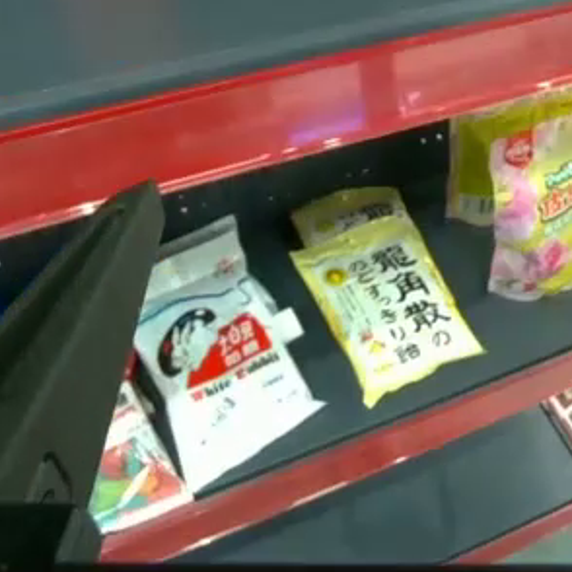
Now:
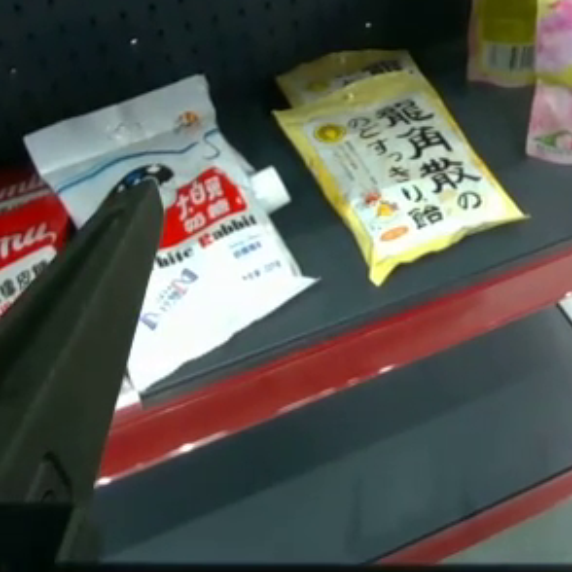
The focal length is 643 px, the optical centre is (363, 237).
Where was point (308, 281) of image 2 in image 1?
[318, 404]
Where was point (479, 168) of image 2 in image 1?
[450, 308]
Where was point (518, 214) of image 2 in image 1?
[479, 350]
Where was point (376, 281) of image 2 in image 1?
[369, 405]
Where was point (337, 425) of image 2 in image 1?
hidden
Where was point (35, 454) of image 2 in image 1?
on the gripper
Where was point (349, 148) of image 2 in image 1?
[349, 292]
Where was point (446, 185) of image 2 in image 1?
[424, 325]
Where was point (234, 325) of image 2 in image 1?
[263, 441]
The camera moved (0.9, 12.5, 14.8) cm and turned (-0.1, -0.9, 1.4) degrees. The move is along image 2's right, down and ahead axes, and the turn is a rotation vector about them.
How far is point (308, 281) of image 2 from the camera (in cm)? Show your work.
Same point in image 1: (318, 404)
Lens distortion: small
Corrected for the turn = (318, 404) rotated by (0.1, 0.9, -1.4) degrees = (332, 404)
Disparity in y = 404 - 281 = 123 px
Pixels from centre = 404 - 237 = 167 px
Depth = (focal length * move down - pixels from centre * move ahead) / disparity = (643 * 12.5 - 167 * 14.8) / 123 = (8037.5 - 2471.6) / 123 = 5565.9 / 123 = 45.3 cm
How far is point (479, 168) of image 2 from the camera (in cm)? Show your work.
Same point in image 1: (450, 308)
Lens distortion: small
Corrected for the turn = (450, 308) rotated by (0.1, 0.9, -1.4) degrees = (462, 305)
Disparity in y = 305 - 168 = 137 px
Pixels from centre = 305 - 237 = 68 px
Depth = (focal length * move down - pixels from centre * move ahead) / disparity = (643 * 12.5 - 68 * 14.8) / 137 = (8037.5 - 1006.4) / 137 = 7031.1 / 137 = 51.3 cm
